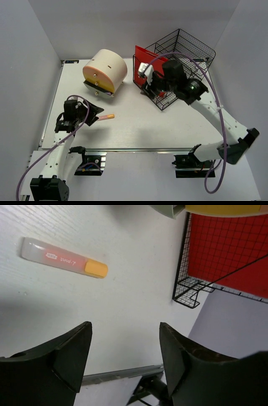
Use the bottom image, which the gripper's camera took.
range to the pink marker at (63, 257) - 0.20 m
